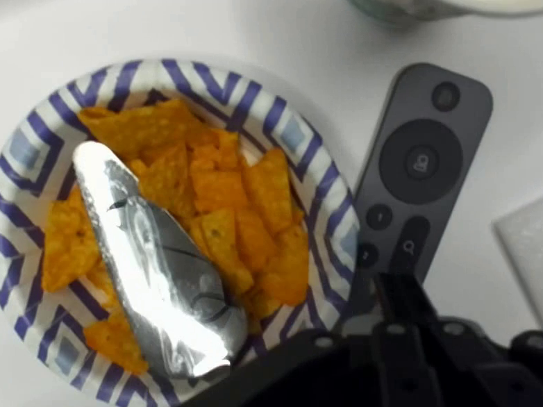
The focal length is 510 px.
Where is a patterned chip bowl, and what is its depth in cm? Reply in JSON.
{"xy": [230, 101], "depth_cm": 19.9}
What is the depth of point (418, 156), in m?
0.23
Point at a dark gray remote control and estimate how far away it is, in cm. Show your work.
Position in the image: (437, 113)
Edge pixels: (365, 311), (451, 72)
Apparent size = √((451 − 365)² + (311 − 72)²) = 254 px
Real size ≈ 11.8 cm
Depth = focal length × real size / apparent size = 510 × 11.8 / 254 = 23.7 cm
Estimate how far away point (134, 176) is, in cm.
21.4
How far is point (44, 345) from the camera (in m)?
0.22
